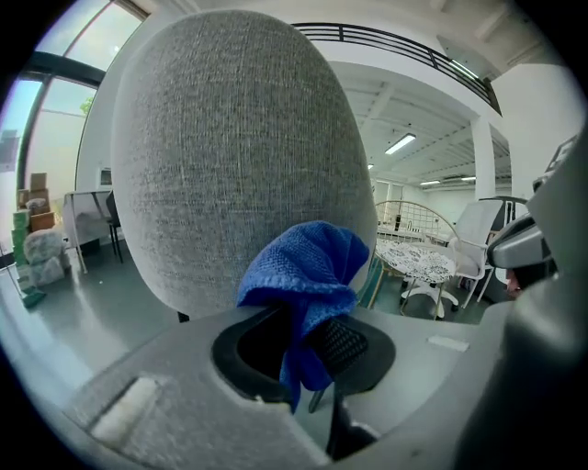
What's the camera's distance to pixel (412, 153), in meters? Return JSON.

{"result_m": 2.93}

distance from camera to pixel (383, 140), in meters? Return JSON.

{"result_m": 2.79}

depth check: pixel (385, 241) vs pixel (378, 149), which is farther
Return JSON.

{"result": "pixel (378, 149)"}

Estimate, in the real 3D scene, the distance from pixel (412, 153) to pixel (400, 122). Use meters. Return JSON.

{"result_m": 1.63}

